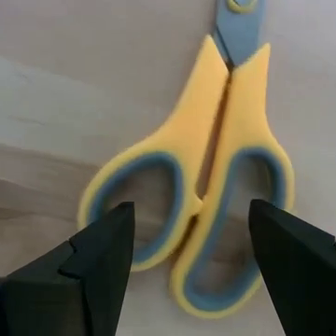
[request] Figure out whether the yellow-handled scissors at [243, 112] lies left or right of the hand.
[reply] right
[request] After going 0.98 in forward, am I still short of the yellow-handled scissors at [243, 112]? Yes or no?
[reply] no
